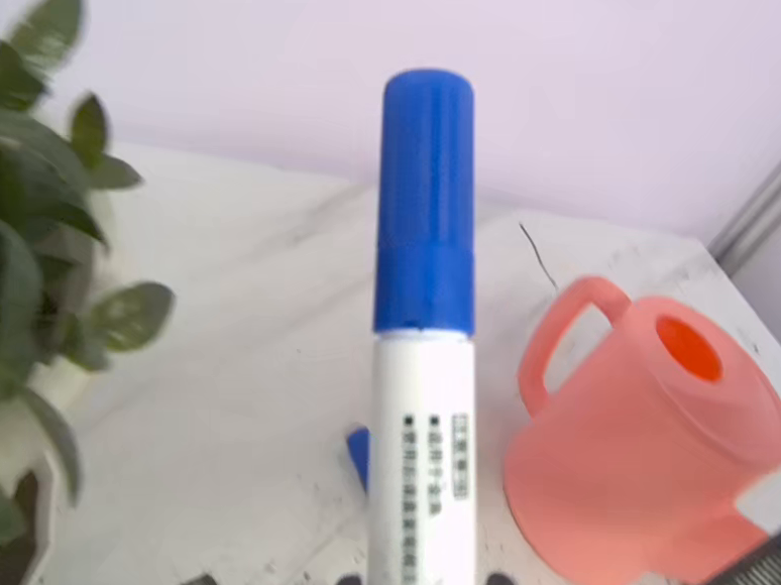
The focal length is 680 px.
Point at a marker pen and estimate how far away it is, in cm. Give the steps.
Pixel: (422, 582)
Edge pixels: (370, 457), (474, 457)
Size in the image = 474 - 370 = 104 px
Actual size ≈ 1.3 cm
Depth = focal length · actual size / size in the image = 680 · 1.3 / 104 = 8.5 cm
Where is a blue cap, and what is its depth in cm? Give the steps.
Pixel: (429, 99)
Edge pixels: (423, 328), (429, 71)
Size in the image = √((429 - 423)² + (328 - 71)²) = 257 px
Actual size ≈ 3.3 cm
Depth = focal length · actual size / size in the image = 680 · 3.3 / 257 = 8.7 cm
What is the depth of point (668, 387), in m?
0.30
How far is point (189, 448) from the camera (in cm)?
30.9
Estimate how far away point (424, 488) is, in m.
0.08
